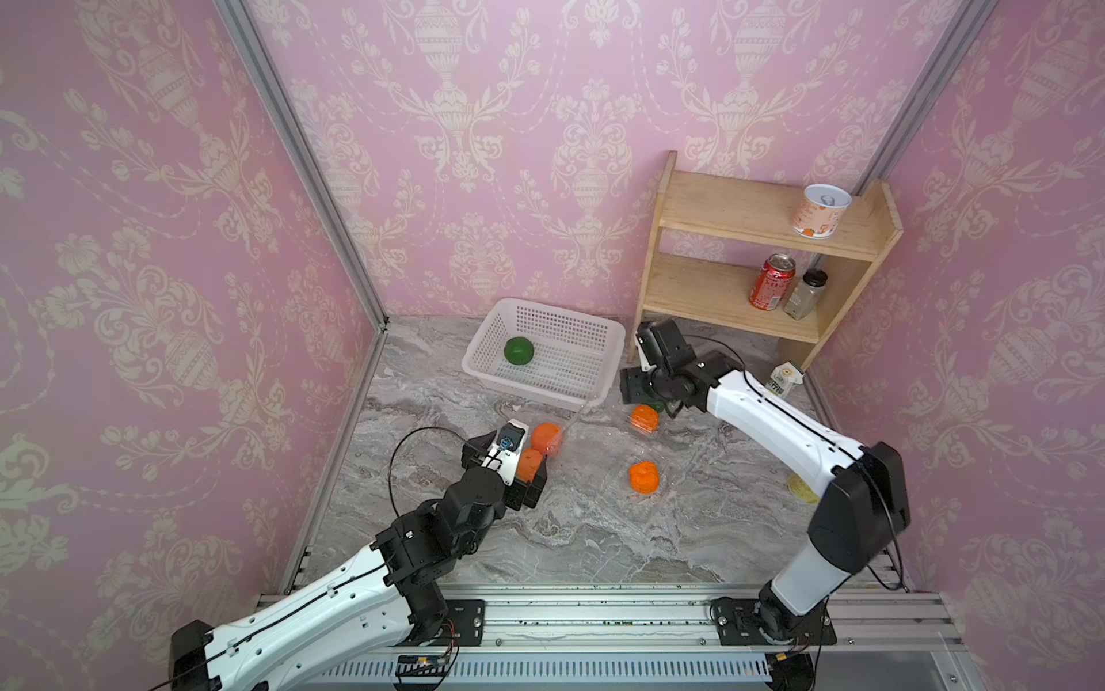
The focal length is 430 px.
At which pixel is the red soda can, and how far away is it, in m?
(770, 285), 0.885 m
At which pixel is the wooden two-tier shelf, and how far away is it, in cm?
(759, 216), 80.2 cm
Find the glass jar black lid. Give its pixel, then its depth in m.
(802, 305), 0.898 m
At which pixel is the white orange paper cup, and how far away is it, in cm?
(819, 215), 72.4 cm
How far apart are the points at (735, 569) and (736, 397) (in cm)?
44.7
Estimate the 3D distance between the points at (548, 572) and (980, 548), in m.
0.73
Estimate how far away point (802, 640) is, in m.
0.73
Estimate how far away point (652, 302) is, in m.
0.97
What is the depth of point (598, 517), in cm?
87.8
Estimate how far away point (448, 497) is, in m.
0.53
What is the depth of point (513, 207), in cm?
99.5
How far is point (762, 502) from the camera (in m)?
0.90
